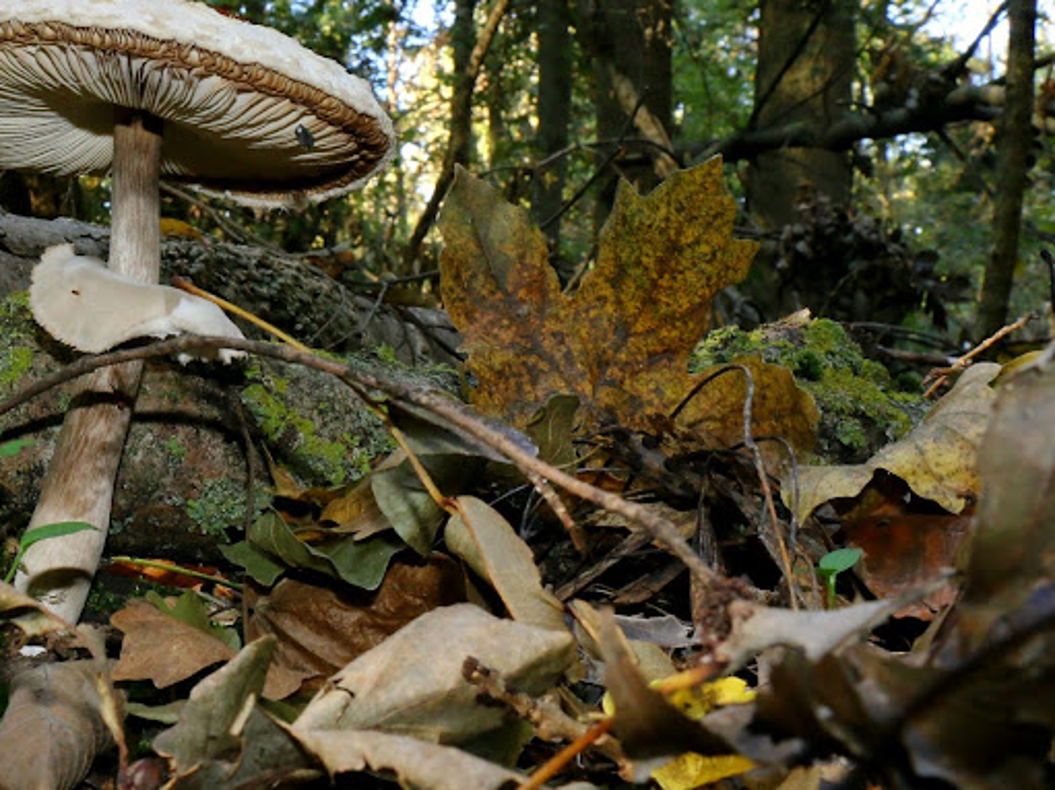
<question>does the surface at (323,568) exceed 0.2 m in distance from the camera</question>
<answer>Yes.</answer>
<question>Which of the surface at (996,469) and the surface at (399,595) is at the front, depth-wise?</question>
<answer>The surface at (996,469).</answer>
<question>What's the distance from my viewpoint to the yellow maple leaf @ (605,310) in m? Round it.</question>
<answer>0.35 m.</answer>
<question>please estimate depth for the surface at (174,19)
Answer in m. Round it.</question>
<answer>0.35 m.</answer>
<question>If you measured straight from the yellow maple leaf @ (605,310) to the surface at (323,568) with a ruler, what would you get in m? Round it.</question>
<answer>0.11 m.</answer>
